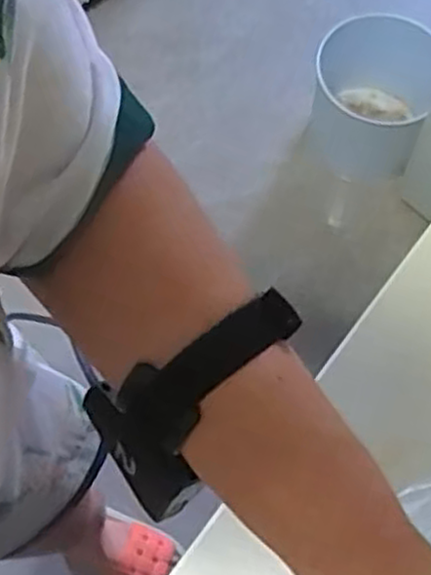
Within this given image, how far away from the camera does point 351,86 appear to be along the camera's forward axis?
1.52 m

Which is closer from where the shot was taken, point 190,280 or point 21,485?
point 190,280

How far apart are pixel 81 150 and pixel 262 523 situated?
0.17 meters

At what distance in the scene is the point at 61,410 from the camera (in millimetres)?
597

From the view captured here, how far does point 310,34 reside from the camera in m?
1.72

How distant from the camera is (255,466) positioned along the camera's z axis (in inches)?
11.71

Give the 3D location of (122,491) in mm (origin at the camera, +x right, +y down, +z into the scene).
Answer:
(-154, 349, 1296)

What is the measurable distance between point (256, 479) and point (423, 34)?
1.22 m

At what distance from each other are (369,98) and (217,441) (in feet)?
4.43

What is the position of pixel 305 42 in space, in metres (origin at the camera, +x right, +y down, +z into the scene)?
(0.229, -0.616, 1.737)

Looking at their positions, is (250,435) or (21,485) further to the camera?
(21,485)

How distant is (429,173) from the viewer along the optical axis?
1.35 metres

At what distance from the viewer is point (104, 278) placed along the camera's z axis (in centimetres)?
32.0

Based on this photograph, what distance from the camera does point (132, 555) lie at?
120.2cm

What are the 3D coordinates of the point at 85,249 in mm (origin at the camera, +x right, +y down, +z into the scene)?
(-57, -18, 328)

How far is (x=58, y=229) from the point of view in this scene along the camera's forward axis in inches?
11.51

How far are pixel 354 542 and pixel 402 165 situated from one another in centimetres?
120.3

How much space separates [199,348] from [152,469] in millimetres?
74

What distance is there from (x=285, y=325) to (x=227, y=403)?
0.04 m

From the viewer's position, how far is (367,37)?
4.531 ft
